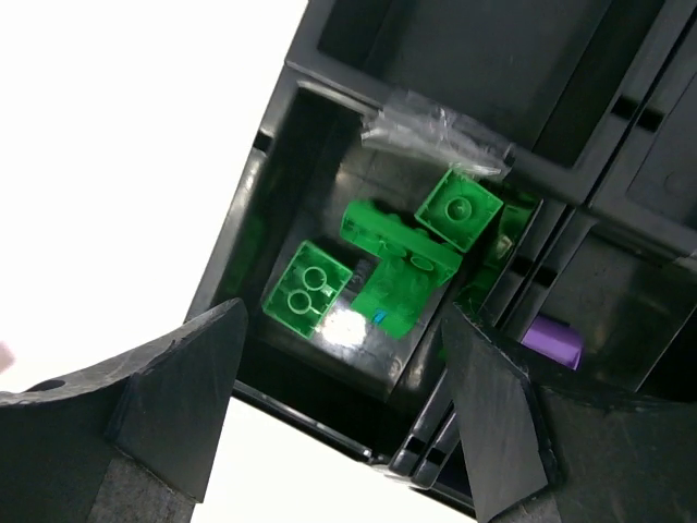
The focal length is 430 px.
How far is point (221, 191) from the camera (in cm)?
25.1
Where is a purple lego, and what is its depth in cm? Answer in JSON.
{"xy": [550, 338], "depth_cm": 22.0}
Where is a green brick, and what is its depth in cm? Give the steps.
Location: (313, 280)
Edges: (283, 322), (329, 256)
Apparent span = √((329 − 283)² + (322 − 256)²) = 80 px
Physical span ≈ 4.4 cm
Depth = focal length × physical span ÷ apparent span = 430 × 4.4 ÷ 80 = 23.7 cm
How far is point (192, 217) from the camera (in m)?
0.257
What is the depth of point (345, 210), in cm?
22.0
